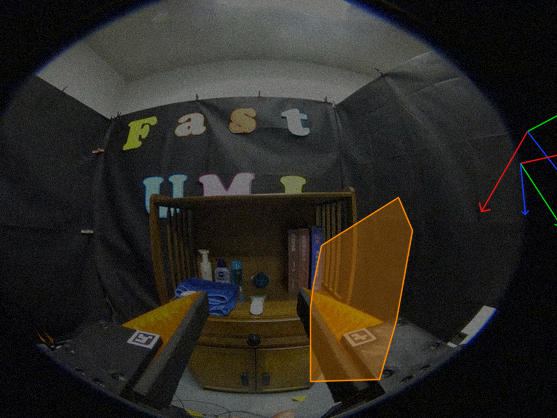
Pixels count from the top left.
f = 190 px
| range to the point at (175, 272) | 539 mm |
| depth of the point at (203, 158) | 1124 mm |
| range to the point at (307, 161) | 1223 mm |
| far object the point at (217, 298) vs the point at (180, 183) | the point at (180, 183) |
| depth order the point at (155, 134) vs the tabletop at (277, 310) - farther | the point at (155, 134) |
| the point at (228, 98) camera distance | 1224 mm |
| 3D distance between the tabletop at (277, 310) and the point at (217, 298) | 182 mm |
